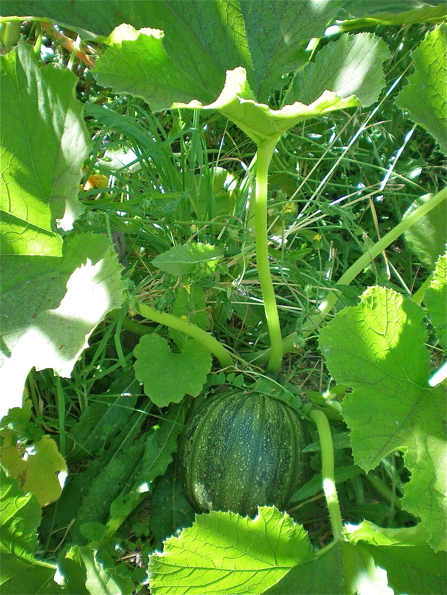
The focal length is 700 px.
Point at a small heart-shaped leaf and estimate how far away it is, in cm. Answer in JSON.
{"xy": [170, 369], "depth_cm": 110.7}
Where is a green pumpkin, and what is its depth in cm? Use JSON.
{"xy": [242, 454], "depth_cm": 110.3}
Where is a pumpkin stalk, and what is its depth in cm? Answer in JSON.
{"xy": [263, 256], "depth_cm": 101.9}
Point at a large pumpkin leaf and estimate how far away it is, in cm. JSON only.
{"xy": [261, 113], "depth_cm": 84.0}
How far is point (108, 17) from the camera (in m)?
1.00
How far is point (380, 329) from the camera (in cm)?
95.1
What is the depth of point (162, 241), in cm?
122.7
